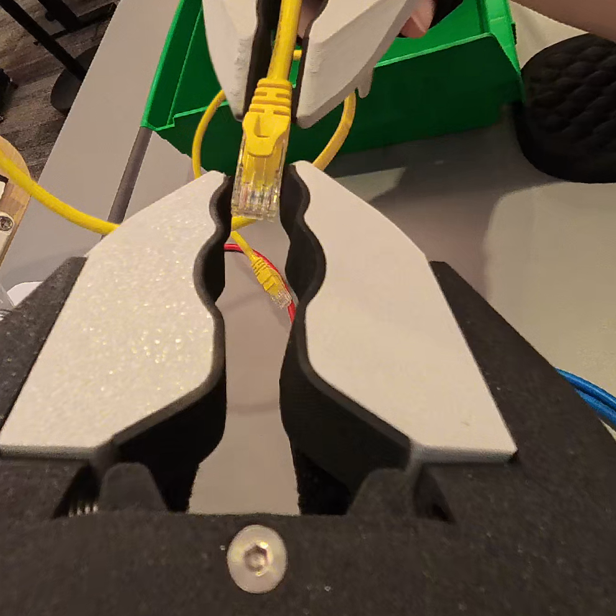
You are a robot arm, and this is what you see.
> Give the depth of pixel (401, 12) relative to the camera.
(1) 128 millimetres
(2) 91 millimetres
1
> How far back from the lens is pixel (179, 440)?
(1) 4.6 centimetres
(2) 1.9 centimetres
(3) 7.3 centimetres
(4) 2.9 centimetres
3
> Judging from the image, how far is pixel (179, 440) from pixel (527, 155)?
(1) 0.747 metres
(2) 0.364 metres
2
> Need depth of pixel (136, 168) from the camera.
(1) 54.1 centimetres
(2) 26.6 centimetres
1
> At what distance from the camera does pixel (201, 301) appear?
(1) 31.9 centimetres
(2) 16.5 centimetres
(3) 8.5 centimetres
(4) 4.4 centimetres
3
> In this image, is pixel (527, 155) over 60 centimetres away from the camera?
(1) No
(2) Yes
1
